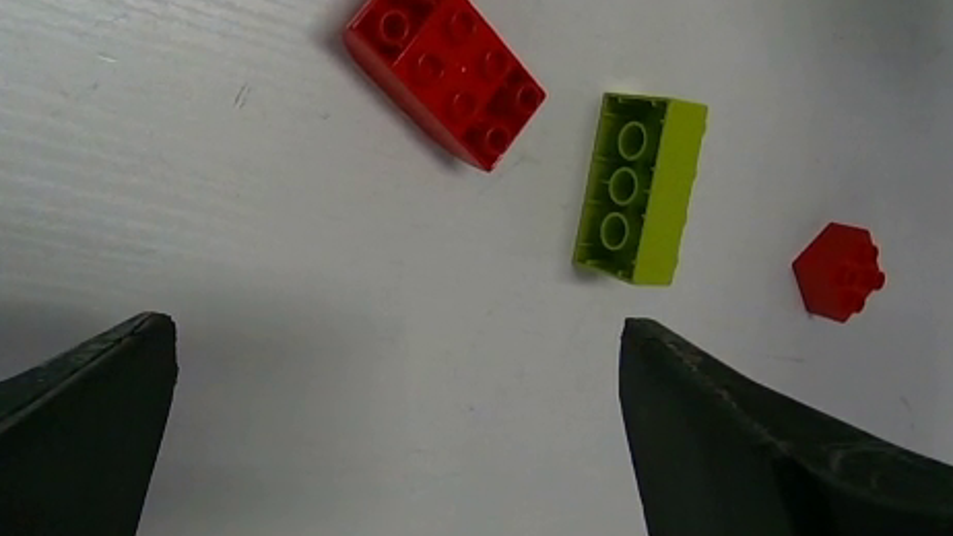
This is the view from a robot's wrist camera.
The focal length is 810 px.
Between the red lego at (417, 38) and the lime green lego at (650, 137), which would min() with key set to pixel x return, the red lego at (417, 38) or the lime green lego at (650, 137)?
Answer: the red lego
If the photo were rotated 180 degrees, would the red lego at (417, 38) be to the right or left of the lime green lego at (650, 137)?
Answer: right
